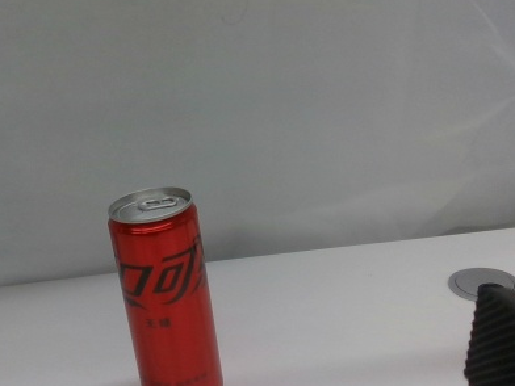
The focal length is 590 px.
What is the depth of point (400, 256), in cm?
56.9
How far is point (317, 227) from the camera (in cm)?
63.1
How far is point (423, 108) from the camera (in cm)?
59.8
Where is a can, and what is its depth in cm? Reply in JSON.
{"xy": [167, 298], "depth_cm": 36.0}
